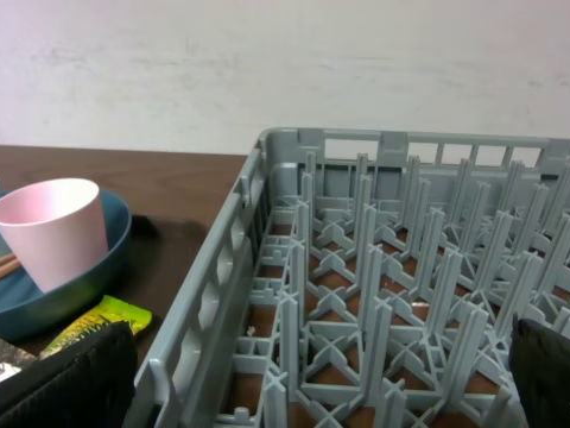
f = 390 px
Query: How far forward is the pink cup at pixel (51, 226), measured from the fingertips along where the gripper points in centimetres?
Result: 18.2 cm
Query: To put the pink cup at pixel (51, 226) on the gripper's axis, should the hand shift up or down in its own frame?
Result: Down
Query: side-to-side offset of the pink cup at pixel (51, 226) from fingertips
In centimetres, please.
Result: Left by 19.7 cm
